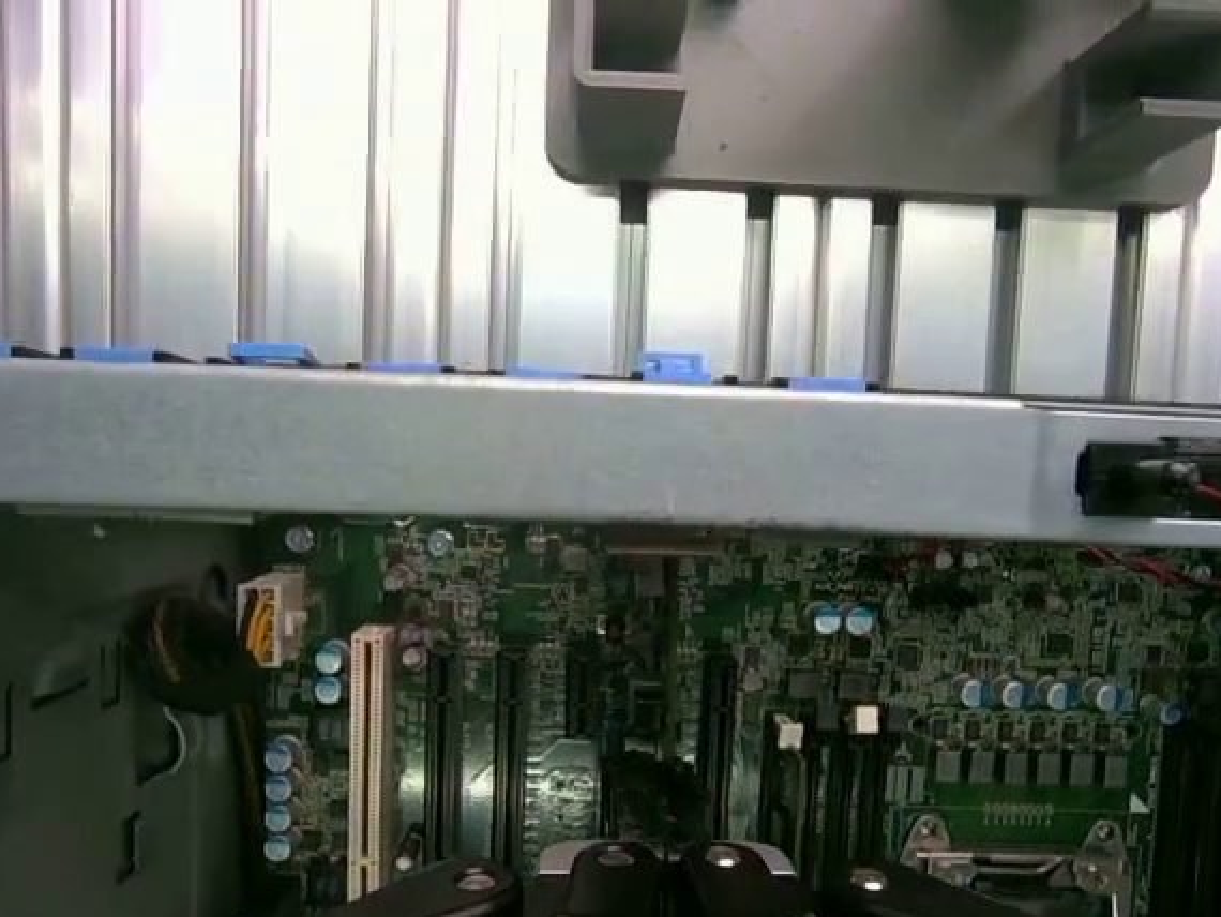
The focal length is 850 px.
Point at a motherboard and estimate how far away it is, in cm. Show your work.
Location: (947, 708)
Endpoints: (267, 710), (1164, 751)
Apparent span = sqrt((1164 - 267)^2 + (751 - 710)^2) = 898 px
Real span: about 27.4 cm
Depth = focal length * real span / apparent span = 850 * 27.4 / 898 = 25.9 cm
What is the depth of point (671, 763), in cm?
25.2
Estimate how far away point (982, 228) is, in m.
0.266
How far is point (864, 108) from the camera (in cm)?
25.8
